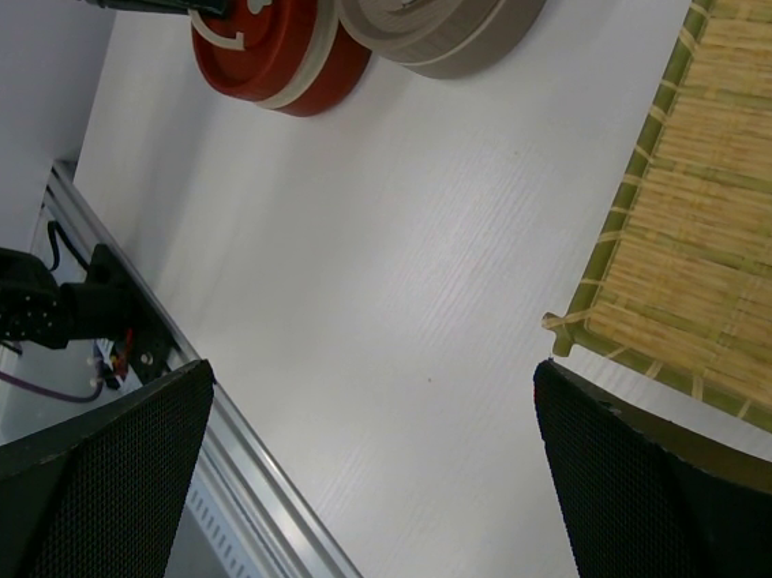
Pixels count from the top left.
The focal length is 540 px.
- Is the target, the red lid near (x=251, y=74), left or right of where the fingers are?
- Left.
- The red lid near (x=251, y=74) — depth?
- 0.355 metres.
- Is the beige container near (x=445, y=19) leftward or rightward of the gripper?
- Right.
- How deep is the beige container near (x=445, y=19) relative to the fingertips, in the gripper's pointing direction?
- 0.199 metres.
